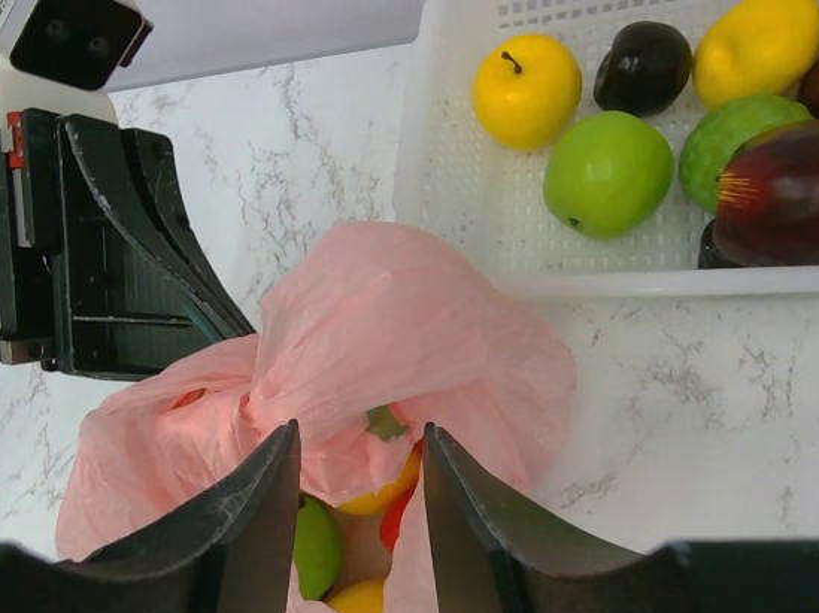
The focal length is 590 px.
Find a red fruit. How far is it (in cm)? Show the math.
Location: (782, 187)
Opposite edges: (780, 129), (780, 264)
Apparent size = 264 - 129 = 135 px
True size ≈ 6.7 cm
Distance from the camera = focal length * true size / apparent size = 590 * 6.7 / 135 = 29.3 cm
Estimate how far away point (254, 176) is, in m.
0.572
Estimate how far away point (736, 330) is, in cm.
38.0
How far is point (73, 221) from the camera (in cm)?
22.2
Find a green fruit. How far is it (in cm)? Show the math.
Location: (610, 167)
Opposite edges: (566, 133), (648, 215)
Apparent size = sqrt((648 - 566)^2 + (215 - 133)^2) = 116 px
True size ≈ 7.5 cm
Distance from the camera = focal length * true size / apparent size = 590 * 7.5 / 116 = 38.1 cm
